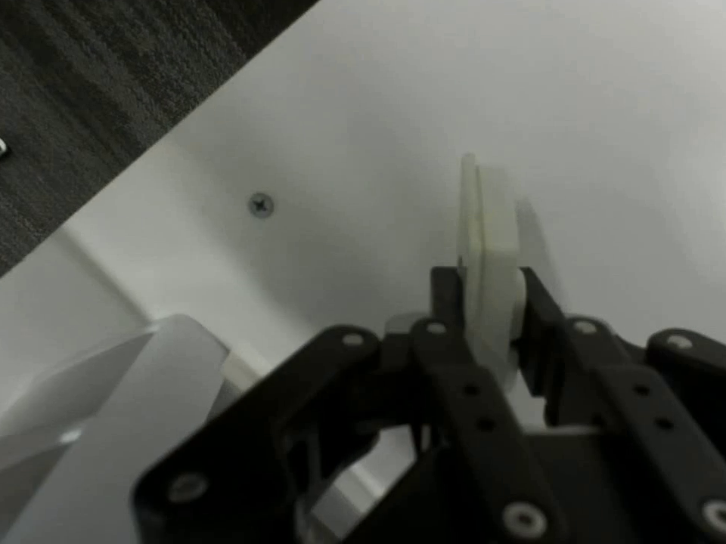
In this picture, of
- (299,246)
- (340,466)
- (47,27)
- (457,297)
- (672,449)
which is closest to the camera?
(672,449)

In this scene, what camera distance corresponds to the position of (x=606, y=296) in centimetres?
18.3

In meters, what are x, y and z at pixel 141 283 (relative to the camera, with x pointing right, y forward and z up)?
(-0.073, 0.188, -0.004)

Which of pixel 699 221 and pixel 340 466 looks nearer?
pixel 340 466

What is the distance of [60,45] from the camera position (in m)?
0.917

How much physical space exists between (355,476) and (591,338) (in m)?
0.128

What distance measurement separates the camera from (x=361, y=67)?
0.515 feet

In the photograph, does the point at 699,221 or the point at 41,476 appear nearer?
the point at 41,476

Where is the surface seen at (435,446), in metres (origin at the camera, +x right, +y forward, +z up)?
(0.012, 0.093, -0.030)

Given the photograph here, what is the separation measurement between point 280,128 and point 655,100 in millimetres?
109

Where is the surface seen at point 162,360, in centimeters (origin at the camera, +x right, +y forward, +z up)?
(-6.1, 17.1, -2.7)

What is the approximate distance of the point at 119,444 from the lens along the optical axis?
0.453ft

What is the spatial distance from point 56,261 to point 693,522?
0.188 meters

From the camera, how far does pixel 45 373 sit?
0.203 metres

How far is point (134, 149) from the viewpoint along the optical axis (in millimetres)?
983

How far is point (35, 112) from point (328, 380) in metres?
1.056

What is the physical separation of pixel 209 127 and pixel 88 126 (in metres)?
0.932

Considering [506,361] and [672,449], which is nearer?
[672,449]

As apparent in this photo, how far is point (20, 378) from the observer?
20.6 centimetres

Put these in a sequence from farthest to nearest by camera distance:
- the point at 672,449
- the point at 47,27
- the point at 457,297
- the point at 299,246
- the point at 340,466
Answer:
the point at 47,27 → the point at 299,246 → the point at 457,297 → the point at 340,466 → the point at 672,449

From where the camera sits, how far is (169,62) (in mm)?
921

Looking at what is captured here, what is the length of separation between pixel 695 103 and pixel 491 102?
59 mm

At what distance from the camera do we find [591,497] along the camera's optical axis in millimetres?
80
